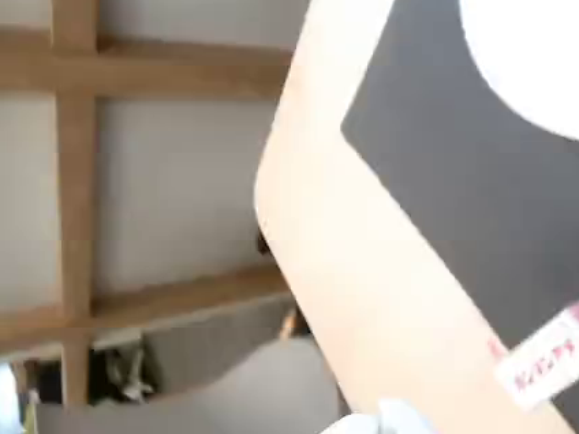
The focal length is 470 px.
The real-world distance between the point at (576, 12) and the point at (455, 64) is approximately 7 centimetres.
From the lens, the point at (507, 152) is about 27 centimetres away.
In this photo, of the point at (549, 0) and the point at (455, 64), the one closer to the camera is the point at (549, 0).
In the real scene, the point at (507, 152) and the point at (549, 0) are separated by 7 centimetres, point to point.
